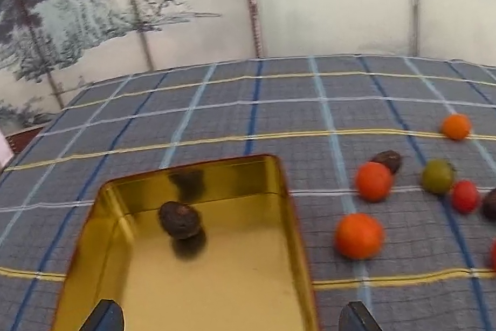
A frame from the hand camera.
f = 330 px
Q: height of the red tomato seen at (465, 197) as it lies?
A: 3 cm
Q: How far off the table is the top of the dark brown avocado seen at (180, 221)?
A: 3 cm
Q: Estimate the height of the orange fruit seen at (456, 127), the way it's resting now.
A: 3 cm
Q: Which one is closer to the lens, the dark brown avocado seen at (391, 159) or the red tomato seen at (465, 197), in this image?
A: the red tomato
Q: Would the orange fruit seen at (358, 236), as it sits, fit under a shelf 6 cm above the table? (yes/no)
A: yes
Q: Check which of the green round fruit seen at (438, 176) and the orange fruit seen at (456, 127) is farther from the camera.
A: the orange fruit
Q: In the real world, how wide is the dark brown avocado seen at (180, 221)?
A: 4 cm
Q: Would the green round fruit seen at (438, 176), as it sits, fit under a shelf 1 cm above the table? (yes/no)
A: no
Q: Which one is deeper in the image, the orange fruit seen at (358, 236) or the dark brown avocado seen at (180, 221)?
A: the dark brown avocado
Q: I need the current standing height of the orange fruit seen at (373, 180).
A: 3 cm
